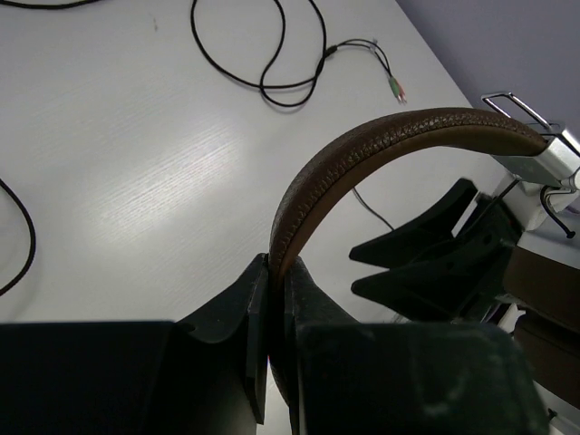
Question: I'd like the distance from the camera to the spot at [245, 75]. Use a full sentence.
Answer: The distance from the camera to the spot at [245, 75] comes out to 49.3 cm.

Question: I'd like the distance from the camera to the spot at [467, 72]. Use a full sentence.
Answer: The distance from the camera to the spot at [467, 72] comes out to 67.2 cm.

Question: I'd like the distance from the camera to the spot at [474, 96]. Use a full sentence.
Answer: The distance from the camera to the spot at [474, 96] comes out to 68.6 cm.

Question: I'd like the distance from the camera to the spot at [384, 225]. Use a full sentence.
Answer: The distance from the camera to the spot at [384, 225] comes out to 52.9 cm.

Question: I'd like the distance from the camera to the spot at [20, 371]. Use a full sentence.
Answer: The distance from the camera to the spot at [20, 371] comes out to 3.2 cm.

